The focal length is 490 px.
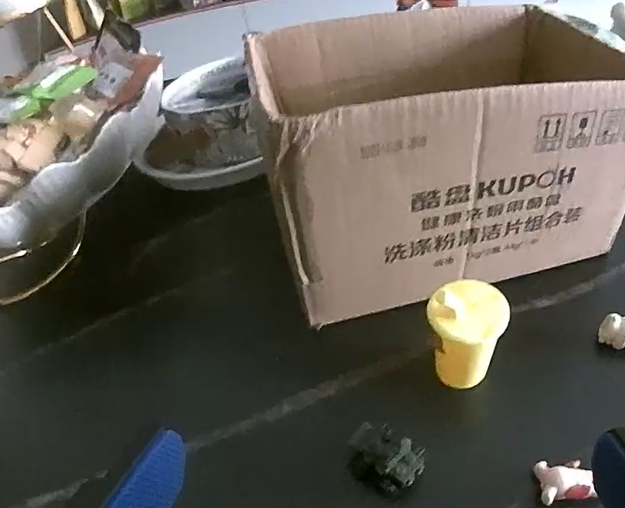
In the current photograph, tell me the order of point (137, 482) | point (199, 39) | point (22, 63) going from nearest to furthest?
1. point (137, 482)
2. point (199, 39)
3. point (22, 63)

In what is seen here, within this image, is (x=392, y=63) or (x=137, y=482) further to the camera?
(x=392, y=63)

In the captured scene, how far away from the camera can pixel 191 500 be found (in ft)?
0.787

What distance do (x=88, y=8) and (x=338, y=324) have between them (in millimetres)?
1462

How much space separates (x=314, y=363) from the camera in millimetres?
296

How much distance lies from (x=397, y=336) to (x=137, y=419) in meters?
0.175

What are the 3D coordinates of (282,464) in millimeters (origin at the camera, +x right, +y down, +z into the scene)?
(-19, 114, 250)

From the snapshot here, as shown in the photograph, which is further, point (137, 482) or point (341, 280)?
point (341, 280)

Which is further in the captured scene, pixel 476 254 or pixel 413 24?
pixel 413 24

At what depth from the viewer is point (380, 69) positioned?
33.7 cm

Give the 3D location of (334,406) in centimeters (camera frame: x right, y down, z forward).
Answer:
(1.1, 8.7, 27.1)

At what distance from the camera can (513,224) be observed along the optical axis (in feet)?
0.916

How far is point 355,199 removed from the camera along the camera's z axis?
0.245m

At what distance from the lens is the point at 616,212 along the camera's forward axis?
29.0 cm

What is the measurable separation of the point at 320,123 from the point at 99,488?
17.4cm

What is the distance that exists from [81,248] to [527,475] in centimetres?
41.1

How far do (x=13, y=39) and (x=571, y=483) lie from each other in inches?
133.99

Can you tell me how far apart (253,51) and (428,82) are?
133mm

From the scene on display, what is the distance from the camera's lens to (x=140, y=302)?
36.1 cm

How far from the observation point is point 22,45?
8.318 ft

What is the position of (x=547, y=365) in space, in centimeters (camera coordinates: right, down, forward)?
(14.1, 6.7, 26.5)

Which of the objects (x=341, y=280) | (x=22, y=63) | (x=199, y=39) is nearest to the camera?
(x=341, y=280)

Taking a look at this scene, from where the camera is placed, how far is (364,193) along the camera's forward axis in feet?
0.801
